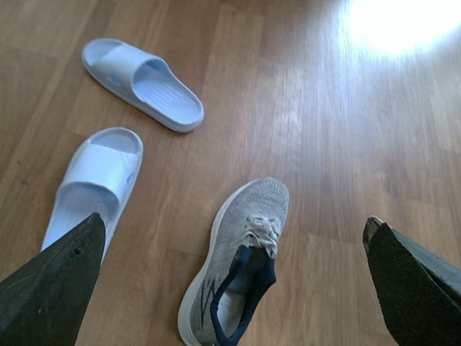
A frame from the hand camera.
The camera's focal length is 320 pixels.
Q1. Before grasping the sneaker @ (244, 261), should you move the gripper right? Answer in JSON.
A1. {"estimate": true}

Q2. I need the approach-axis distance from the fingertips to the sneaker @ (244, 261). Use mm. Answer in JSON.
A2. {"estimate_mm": 189}

